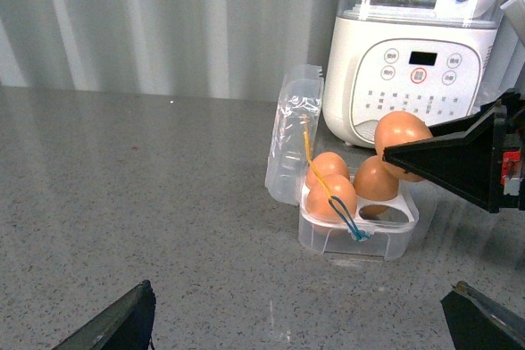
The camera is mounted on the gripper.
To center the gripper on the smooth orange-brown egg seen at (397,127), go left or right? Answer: Right
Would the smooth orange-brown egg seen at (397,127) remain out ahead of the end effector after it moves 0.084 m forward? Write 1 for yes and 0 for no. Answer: 1
